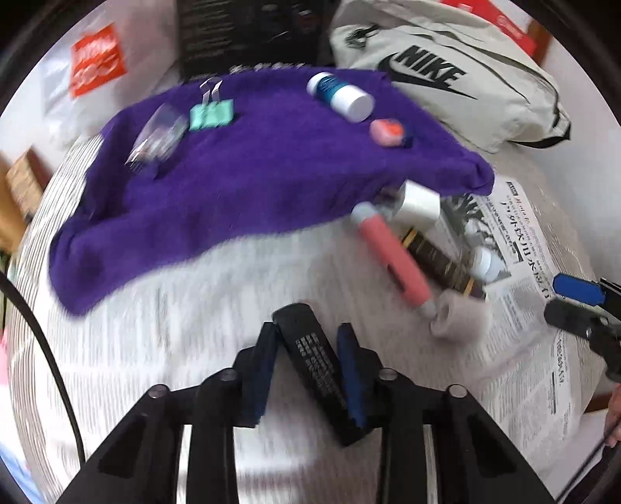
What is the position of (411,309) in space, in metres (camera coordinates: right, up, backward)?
(0.065, -0.025, -0.137)

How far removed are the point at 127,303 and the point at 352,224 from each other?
0.534 feet

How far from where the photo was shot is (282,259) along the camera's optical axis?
145 millimetres

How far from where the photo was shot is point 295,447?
0.313 feet

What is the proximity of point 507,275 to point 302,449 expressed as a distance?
0.683 feet

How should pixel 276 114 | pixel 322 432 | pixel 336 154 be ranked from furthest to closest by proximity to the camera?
pixel 276 114 > pixel 336 154 > pixel 322 432

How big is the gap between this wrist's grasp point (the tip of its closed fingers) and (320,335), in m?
0.018

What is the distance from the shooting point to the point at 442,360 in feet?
0.400

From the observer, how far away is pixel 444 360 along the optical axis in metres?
0.122

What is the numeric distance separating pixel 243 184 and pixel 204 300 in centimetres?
6.9

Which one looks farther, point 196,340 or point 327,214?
point 327,214

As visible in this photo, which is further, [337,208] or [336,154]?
[336,154]

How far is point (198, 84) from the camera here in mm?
192

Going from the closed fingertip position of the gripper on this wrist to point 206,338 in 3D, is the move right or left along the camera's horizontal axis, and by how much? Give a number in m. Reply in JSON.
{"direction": "left", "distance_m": 0.056}

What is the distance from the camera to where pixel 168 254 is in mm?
129

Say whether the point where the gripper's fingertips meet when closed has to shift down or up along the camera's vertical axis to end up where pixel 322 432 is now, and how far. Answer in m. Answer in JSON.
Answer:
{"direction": "down", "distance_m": 0.048}

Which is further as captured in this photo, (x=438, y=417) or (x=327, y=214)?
(x=327, y=214)

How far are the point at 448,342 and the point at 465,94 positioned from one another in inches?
12.11

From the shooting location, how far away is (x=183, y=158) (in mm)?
173

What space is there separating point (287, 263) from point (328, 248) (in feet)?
0.093

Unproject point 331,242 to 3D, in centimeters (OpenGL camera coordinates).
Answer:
(1.6, 1.7, -15.3)

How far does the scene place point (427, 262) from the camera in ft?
0.466

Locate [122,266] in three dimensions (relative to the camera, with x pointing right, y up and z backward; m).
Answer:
(-0.119, 0.002, -0.121)

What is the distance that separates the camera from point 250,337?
0.123m

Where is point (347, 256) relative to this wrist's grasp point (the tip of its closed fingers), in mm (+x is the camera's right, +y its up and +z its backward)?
(26, 43, -19)

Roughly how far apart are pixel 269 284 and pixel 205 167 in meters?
0.114

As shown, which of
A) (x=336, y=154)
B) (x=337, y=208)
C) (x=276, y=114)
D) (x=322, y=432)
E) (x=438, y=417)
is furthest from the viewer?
(x=276, y=114)
